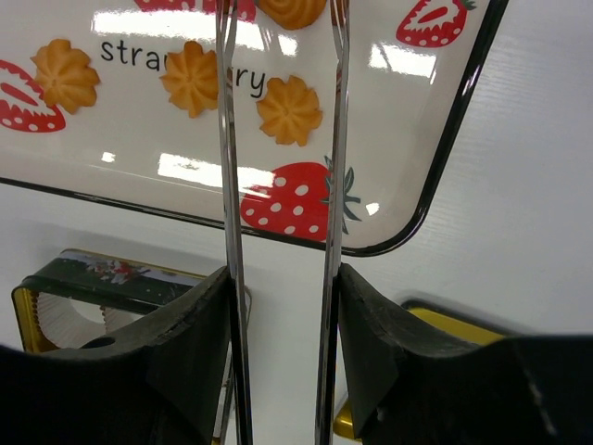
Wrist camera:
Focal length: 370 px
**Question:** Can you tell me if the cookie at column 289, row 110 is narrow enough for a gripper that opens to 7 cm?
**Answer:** yes

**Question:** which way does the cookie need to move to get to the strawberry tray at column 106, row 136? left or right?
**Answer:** left

